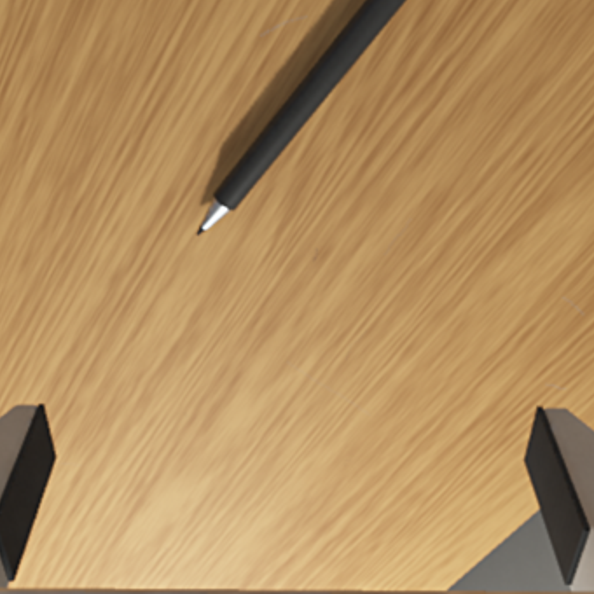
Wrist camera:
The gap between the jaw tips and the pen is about ninety-nine millimetres.
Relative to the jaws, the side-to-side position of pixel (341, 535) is twenty-one millimetres right.
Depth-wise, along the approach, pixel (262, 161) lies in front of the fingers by ninety-two millimetres.
